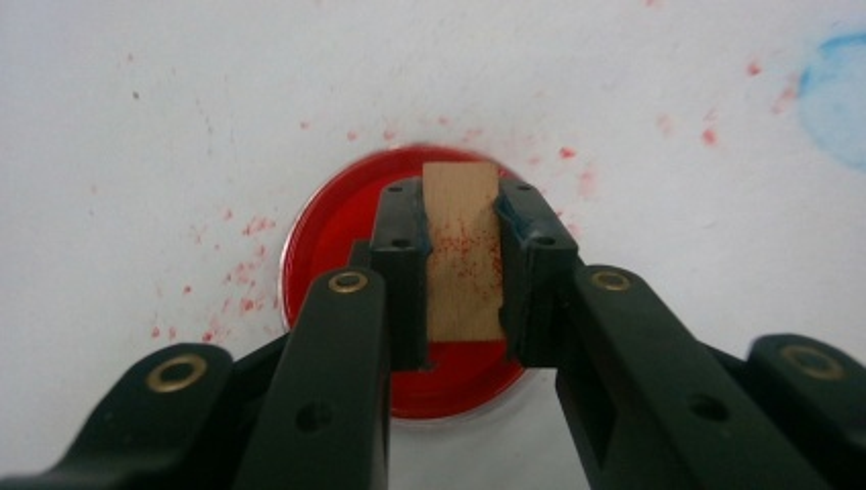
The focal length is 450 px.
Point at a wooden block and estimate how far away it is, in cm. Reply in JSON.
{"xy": [460, 184], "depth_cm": 10.1}
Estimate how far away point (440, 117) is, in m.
0.147
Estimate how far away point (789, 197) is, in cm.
13.4
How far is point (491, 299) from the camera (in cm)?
9.8
